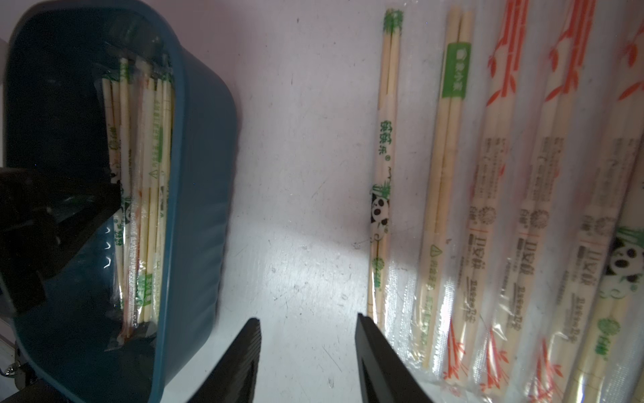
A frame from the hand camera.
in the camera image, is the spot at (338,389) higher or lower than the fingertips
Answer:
Lower.
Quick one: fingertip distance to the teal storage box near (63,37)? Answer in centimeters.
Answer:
~24.1 cm.
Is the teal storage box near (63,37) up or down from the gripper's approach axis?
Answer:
Up.
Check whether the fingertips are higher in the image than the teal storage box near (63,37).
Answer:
No.
